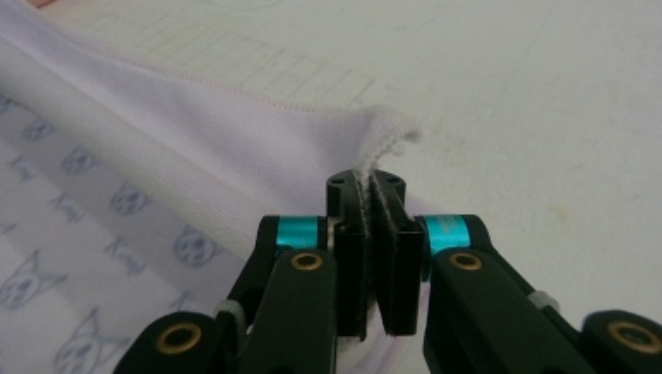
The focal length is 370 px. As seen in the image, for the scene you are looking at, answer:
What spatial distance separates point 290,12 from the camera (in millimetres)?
312

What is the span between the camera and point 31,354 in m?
0.150

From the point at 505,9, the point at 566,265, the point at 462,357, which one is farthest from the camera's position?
the point at 505,9

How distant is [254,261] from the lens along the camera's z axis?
3.04 inches

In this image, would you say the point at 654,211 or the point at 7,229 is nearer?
the point at 654,211

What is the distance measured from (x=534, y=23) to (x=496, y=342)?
0.939ft

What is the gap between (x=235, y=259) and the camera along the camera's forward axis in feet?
0.558

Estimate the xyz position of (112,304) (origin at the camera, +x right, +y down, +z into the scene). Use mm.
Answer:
(-96, 52, 161)

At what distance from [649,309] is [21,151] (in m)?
0.337

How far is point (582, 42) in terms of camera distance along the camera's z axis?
0.250 meters

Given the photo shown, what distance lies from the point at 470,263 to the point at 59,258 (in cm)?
19.3

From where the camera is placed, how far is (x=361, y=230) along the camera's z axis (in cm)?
8.0

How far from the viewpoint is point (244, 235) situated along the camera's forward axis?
0.152 metres

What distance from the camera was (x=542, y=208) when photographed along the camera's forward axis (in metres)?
0.173

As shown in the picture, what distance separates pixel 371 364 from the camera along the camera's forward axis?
12.4 centimetres

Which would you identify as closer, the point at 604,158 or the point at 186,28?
the point at 604,158

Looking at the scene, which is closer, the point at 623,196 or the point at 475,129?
the point at 623,196

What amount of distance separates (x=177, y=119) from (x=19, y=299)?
0.109m

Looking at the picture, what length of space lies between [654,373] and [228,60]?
0.280m

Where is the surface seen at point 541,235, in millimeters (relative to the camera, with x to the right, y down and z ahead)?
(92, 21, 164)

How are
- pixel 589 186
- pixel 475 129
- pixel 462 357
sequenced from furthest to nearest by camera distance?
pixel 475 129 > pixel 589 186 > pixel 462 357

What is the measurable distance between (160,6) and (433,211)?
32.4cm

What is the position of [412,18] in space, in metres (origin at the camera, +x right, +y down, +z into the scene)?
(0.063, -0.130, 0.288)
